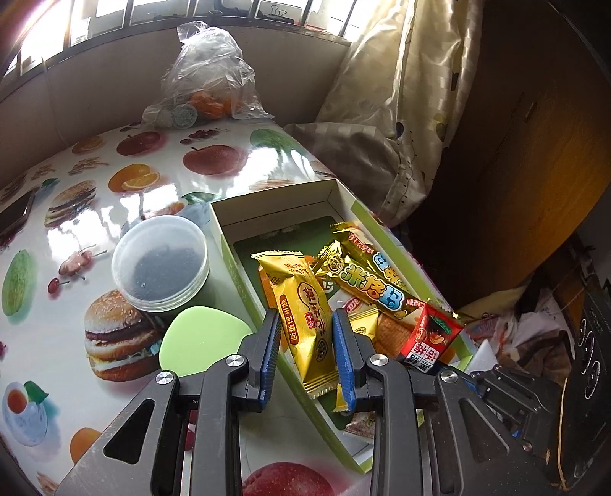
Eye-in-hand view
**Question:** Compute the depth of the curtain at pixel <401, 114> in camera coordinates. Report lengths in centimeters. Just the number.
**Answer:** 44.5

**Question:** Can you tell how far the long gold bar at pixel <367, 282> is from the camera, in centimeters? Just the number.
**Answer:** 17.9

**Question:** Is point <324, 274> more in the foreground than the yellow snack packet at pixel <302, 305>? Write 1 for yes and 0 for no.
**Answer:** 0

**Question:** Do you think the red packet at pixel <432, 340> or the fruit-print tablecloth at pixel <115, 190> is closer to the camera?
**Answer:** red packet

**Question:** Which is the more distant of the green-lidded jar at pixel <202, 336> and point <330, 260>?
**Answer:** point <330, 260>

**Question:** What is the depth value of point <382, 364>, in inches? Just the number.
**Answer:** 2.9

